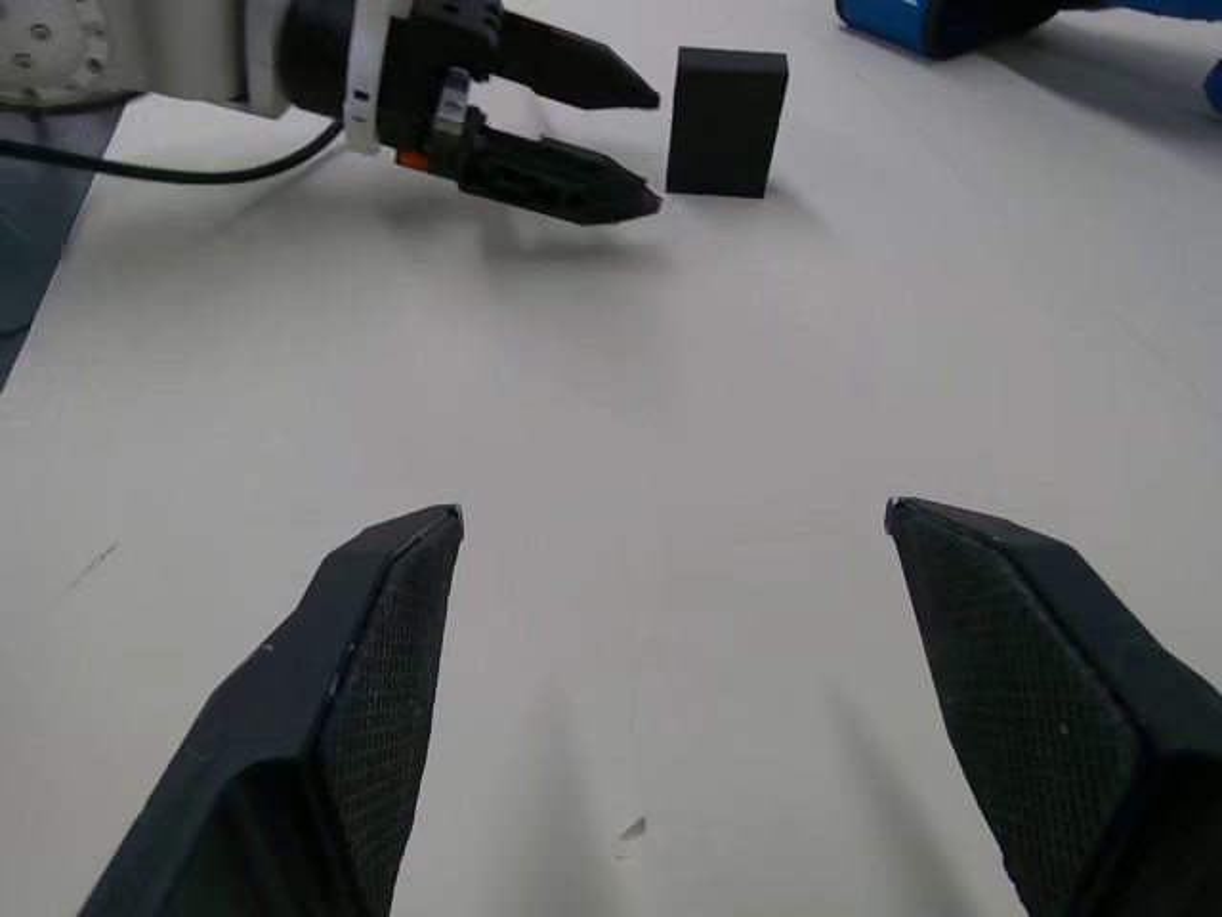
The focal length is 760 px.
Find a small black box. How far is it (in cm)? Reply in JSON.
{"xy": [732, 90], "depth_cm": 29.3}
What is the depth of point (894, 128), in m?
0.39
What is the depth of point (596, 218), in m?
0.29
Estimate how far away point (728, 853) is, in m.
0.15
